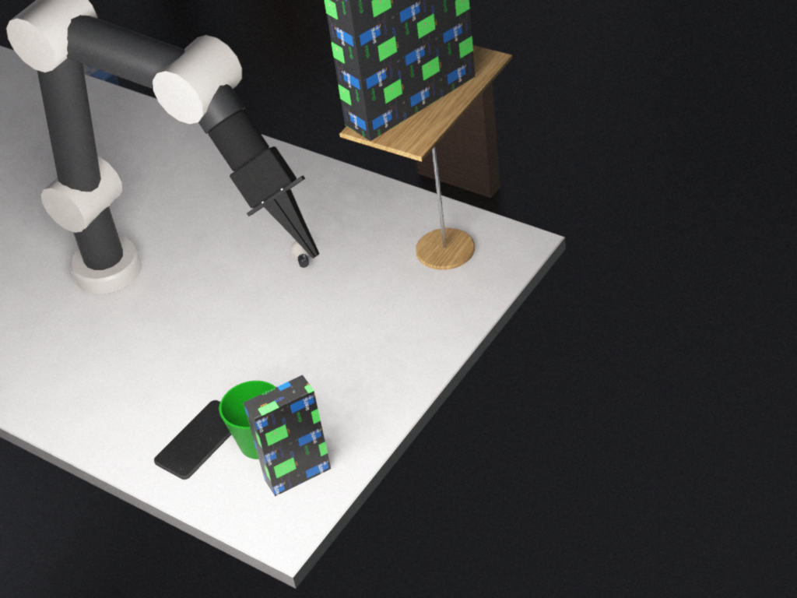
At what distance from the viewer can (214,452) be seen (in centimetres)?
211.1

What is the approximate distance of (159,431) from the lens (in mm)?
2155

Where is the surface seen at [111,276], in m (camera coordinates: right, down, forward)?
(-0.468, -0.036, 2.364)

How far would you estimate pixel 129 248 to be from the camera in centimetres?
240.7

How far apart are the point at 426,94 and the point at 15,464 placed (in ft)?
5.527

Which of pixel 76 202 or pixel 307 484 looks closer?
pixel 307 484

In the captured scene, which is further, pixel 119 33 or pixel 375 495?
pixel 375 495

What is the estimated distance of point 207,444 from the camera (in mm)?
2115

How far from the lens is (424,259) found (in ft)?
7.715

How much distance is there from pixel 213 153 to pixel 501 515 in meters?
1.028

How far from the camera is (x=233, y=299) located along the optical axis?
7.690 feet

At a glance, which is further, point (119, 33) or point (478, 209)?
point (478, 209)

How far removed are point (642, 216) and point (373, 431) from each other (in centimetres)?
179.5

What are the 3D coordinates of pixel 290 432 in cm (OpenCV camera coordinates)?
(-14.7, 18.2, 197.8)

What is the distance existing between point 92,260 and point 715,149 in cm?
206.4

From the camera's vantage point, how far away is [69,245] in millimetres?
2484

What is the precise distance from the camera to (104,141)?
2.688 meters
